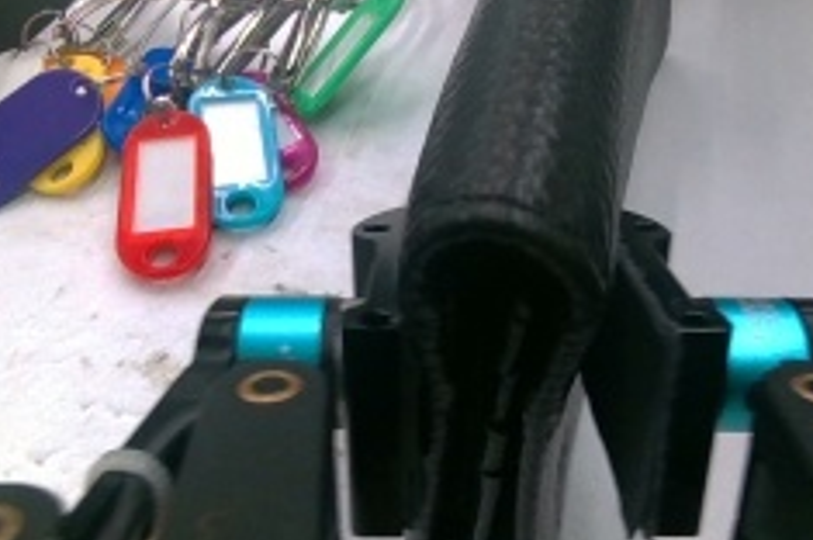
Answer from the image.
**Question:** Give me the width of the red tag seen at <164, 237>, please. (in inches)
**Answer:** 0.8 inches.

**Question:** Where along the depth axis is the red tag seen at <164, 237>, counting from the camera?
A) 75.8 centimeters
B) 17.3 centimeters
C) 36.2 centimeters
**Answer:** B

